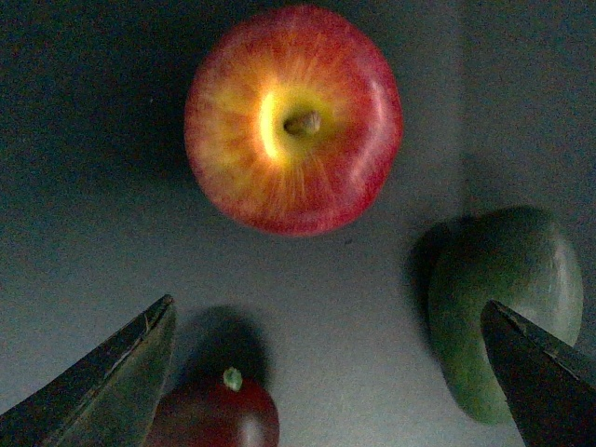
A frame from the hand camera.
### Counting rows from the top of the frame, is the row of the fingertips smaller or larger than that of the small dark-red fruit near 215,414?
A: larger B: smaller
B

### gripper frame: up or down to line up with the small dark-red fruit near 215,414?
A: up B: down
B

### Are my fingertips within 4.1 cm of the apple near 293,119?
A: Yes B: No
B

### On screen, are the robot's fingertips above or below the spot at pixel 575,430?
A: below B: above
B

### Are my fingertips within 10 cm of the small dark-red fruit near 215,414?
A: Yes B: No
A

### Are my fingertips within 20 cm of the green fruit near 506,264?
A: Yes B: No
A

